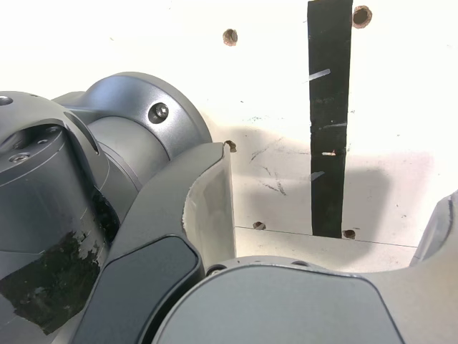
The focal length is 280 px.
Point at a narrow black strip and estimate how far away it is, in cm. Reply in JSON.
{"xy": [330, 16], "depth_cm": 13.2}
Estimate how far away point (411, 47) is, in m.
0.129
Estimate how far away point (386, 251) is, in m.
0.194
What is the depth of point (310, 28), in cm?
13.7
